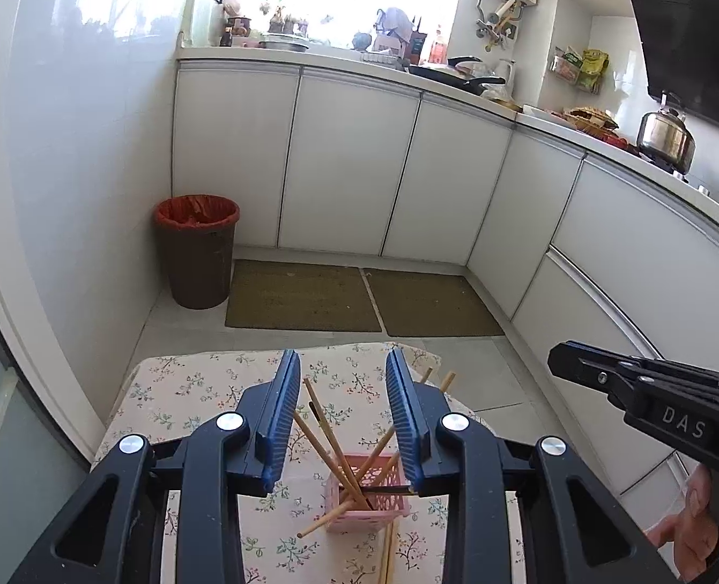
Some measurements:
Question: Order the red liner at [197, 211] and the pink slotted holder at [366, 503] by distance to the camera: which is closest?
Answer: The pink slotted holder, I think.

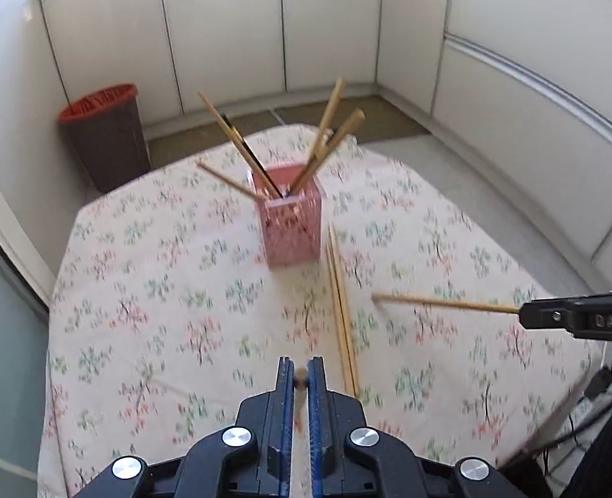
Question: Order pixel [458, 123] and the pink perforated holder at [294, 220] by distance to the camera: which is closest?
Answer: The pink perforated holder at [294, 220], I think.

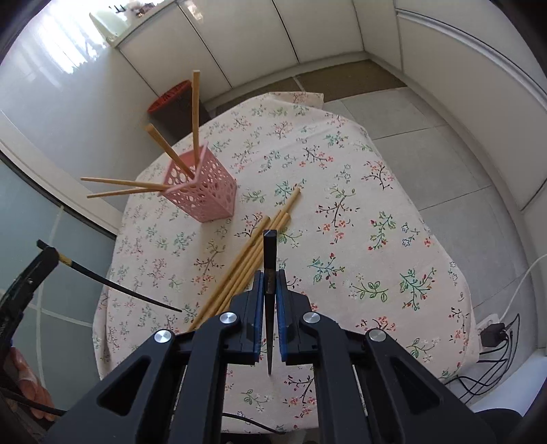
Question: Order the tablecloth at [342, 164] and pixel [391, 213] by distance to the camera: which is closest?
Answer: Pixel [391, 213], I think.

